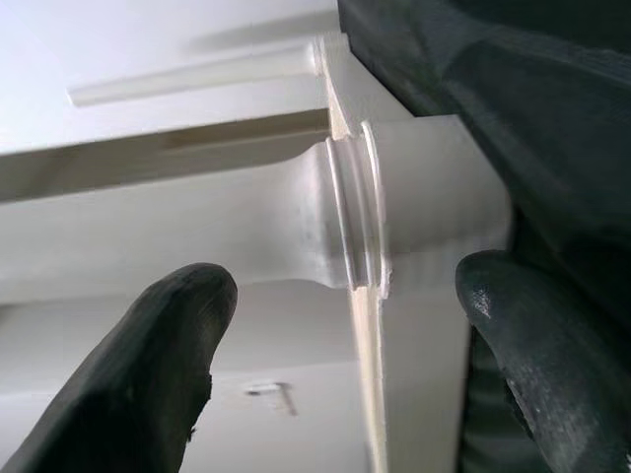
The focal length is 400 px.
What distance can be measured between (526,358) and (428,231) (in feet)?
0.117

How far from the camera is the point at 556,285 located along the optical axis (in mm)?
70

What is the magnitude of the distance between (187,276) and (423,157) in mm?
61

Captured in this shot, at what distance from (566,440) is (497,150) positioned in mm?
57

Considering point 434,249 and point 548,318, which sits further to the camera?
point 434,249

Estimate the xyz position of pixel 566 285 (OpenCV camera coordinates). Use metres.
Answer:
(0.044, 0.009, 0.070)

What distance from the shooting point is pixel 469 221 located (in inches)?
3.69

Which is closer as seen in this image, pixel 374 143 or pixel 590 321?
pixel 590 321

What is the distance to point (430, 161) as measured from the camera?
9.5cm

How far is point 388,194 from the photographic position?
97 mm

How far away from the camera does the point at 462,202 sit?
0.093 meters

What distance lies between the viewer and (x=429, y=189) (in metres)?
0.095

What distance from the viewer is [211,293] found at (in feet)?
0.279

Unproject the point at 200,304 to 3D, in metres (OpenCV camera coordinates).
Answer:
(-0.023, 0.015, 0.080)

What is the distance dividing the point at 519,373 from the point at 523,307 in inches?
0.49

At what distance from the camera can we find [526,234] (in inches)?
3.65

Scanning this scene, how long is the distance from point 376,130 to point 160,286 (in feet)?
0.206

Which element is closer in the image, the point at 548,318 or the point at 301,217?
the point at 548,318

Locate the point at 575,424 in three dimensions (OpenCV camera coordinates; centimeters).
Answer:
(4.0, 2.9, 6.1)

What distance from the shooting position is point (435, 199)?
0.095 meters
